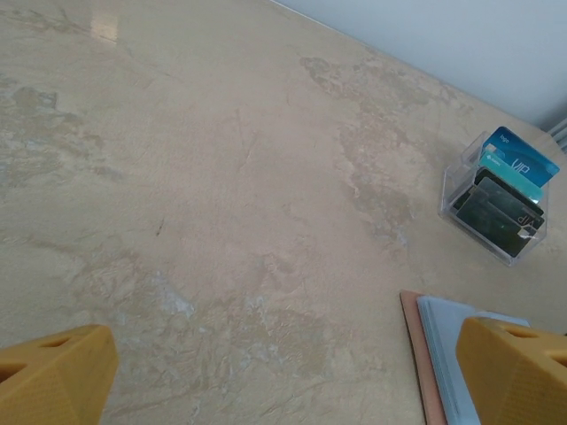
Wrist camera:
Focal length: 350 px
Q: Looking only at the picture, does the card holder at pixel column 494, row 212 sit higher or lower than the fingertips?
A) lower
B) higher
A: B
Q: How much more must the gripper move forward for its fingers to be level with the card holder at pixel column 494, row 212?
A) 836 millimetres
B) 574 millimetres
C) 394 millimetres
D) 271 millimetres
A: D
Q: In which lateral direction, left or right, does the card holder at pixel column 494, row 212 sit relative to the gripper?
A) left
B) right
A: B
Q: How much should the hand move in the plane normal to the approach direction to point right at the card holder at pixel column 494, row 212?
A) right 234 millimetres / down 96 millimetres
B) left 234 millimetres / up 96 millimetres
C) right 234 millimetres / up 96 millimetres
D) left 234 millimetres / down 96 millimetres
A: A
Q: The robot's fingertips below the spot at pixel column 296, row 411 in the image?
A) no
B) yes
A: A
